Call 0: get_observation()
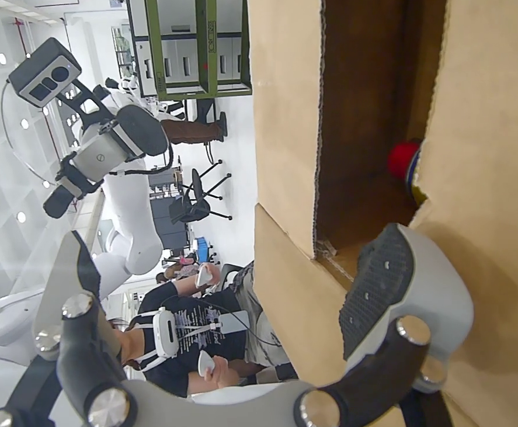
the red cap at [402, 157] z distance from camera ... 25.1 centimeters
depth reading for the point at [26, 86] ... 24.8 centimeters
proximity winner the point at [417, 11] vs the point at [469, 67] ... The point at [469, 67]
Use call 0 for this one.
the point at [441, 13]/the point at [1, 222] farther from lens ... The point at [1, 222]
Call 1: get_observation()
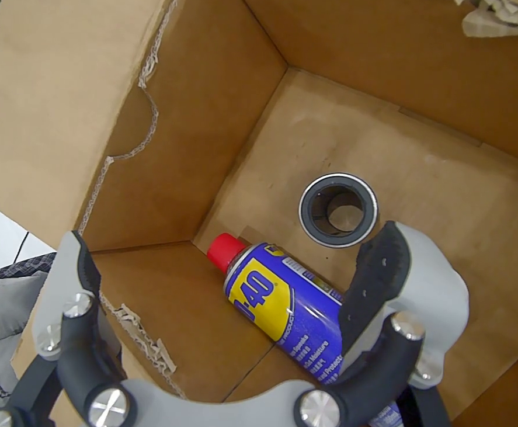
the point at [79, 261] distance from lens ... 9.3 centimeters
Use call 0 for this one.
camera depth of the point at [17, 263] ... 438.7 centimeters
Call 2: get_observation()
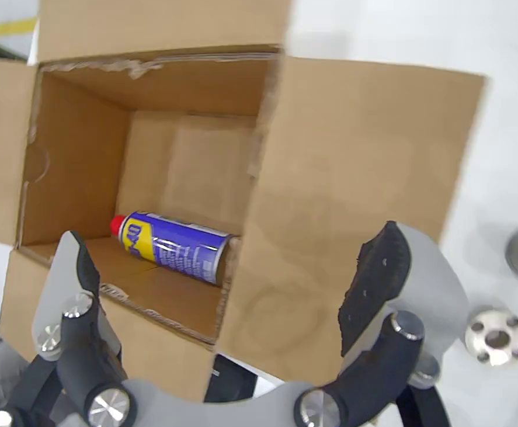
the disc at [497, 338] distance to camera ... 28.4 centimeters
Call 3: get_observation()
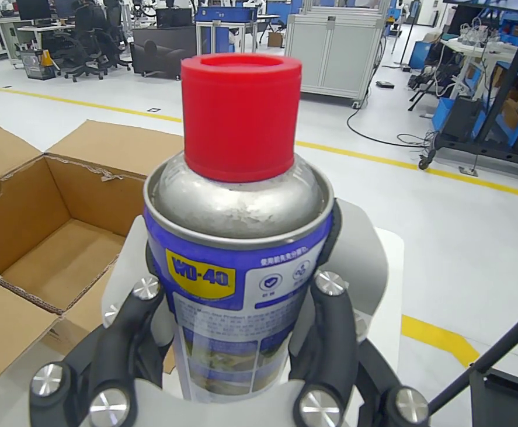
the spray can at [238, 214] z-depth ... 7.5 centimeters
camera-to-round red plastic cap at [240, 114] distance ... 6.8 centimeters
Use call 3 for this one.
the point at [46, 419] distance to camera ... 5.7 centimeters
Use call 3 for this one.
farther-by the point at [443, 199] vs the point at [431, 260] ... 43.9 centimeters
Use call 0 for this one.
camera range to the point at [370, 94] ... 26.6 centimeters
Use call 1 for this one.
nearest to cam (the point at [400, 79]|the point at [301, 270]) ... The point at [400, 79]
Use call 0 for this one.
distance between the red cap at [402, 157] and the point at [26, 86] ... 36.5 centimeters
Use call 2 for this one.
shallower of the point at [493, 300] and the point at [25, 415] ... The point at [25, 415]
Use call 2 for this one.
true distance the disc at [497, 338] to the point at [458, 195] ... 15.0 centimeters
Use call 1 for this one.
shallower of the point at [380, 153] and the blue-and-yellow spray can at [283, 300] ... The blue-and-yellow spray can at [283, 300]
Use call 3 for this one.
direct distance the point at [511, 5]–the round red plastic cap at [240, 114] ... 248.6 centimeters
